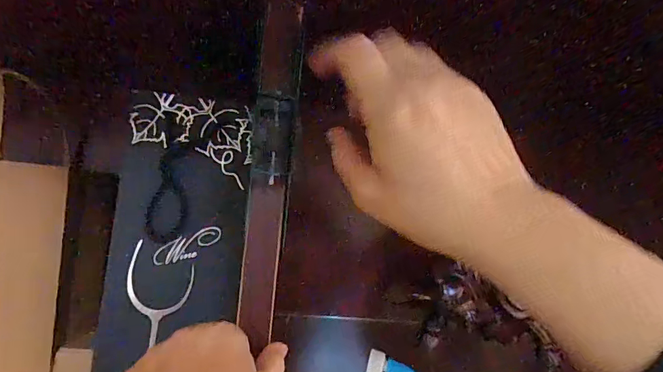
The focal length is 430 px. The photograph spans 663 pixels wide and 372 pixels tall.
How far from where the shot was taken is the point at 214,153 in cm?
38.7

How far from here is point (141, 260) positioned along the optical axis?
363 millimetres

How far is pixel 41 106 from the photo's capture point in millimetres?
447

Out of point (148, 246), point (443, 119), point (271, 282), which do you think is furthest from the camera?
point (148, 246)

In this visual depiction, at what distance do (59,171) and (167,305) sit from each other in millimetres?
209

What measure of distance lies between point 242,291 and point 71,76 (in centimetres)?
31.7

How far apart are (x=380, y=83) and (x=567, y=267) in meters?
0.118

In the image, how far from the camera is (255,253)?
0.313m

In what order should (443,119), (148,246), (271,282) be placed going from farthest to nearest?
1. (148,246)
2. (271,282)
3. (443,119)

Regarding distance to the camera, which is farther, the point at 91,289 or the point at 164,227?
the point at 91,289

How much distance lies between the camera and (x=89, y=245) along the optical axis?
1.546 feet

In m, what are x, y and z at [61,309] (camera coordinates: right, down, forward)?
(-0.285, 0.131, 0.456)

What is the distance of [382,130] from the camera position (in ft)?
0.676

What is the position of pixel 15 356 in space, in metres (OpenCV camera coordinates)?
(-0.326, 0.177, 0.447)

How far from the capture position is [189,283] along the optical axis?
373 millimetres

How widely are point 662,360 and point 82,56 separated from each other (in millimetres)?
522

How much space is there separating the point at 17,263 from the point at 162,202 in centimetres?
20.6

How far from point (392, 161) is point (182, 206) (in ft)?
0.770

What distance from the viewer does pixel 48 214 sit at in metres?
0.453

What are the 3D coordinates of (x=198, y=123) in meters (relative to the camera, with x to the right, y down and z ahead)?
(-0.118, -0.055, 0.384)

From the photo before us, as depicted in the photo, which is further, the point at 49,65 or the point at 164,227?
the point at 49,65

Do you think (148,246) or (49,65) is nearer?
(148,246)

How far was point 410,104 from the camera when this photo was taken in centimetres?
19.9
